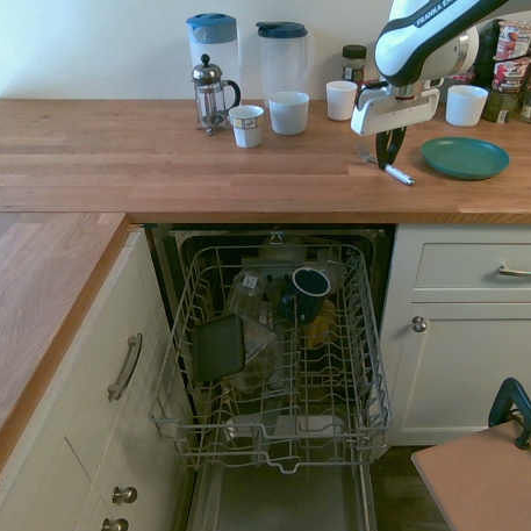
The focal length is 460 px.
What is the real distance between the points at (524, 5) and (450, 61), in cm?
15.7
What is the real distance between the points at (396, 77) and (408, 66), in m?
0.026
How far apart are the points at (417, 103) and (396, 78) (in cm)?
21.8
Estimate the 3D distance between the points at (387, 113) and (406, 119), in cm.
5.7
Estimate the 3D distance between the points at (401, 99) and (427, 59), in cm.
18.2
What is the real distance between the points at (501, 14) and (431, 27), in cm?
9.1
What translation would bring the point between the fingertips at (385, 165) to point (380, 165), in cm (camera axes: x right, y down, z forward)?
-1.4, 0.4, -2.1
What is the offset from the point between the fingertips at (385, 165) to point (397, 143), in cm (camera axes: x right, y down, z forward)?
2.0, -3.9, -3.6
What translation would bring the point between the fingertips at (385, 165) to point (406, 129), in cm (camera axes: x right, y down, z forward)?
3.4, -6.5, -4.9
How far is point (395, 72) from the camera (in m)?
0.716
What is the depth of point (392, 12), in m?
0.795
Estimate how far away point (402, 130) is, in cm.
95.0
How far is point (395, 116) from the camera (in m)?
0.906
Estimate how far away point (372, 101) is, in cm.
85.3
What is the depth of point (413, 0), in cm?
75.9
